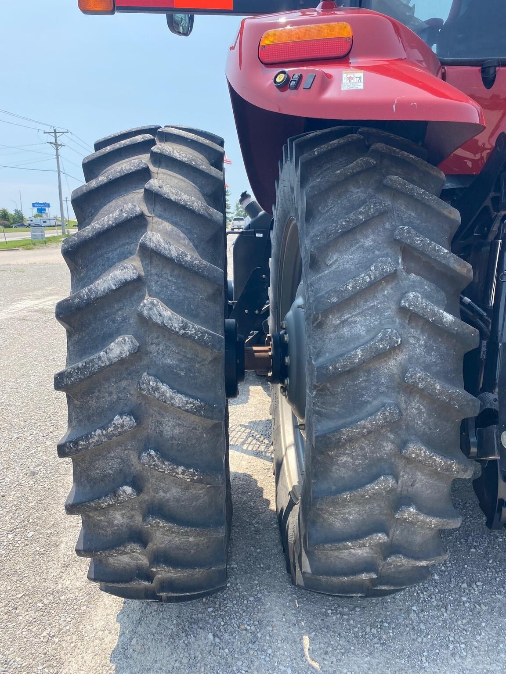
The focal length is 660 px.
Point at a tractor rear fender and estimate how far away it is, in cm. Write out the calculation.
Pixel: (342, 90)
Edges: (231, 94), (471, 100)
Size in the image = √((471 - 231)² + (100 - 94)²) = 240 px
Real size ≈ 80.3 cm
Distance from the camera = focal length · real size / size in the image = 660 · 80.3 / 240 = 220.8 cm
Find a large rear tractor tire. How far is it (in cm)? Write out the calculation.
Pixel: (149, 365)
Edges: (146, 129), (149, 598)
Size in the image = √((149 - 146)² + (598 - 129)²) = 469 px
Real size ≈ 154.8 cm
Distance from the camera = focal length · real size / size in the image = 660 · 154.8 / 469 = 217.8 cm
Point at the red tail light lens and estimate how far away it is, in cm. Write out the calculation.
Pixel: (305, 42)
Edges: (258, 48), (352, 37)
Size in the image = √((352 - 258)² + (48 - 37)²) = 95 px
Real size ≈ 31.7 cm
Distance from the camera = focal length · real size / size in the image = 660 · 31.7 / 95 = 220.2 cm
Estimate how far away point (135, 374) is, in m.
2.069
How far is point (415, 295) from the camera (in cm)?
198.6
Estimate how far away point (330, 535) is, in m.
2.114
